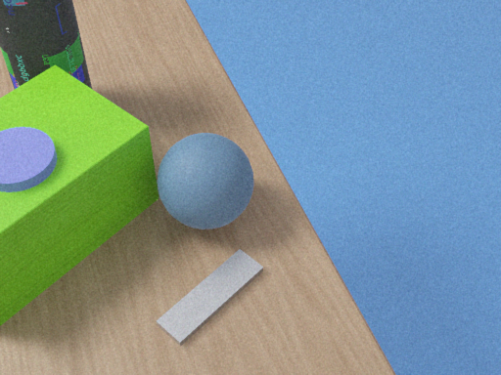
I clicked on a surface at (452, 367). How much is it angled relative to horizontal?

0 degrees

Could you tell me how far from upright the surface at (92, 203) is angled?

0 degrees

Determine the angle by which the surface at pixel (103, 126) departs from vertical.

90 degrees

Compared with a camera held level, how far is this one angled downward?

49 degrees

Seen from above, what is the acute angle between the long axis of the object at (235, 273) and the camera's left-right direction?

47 degrees

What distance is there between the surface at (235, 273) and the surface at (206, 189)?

6cm

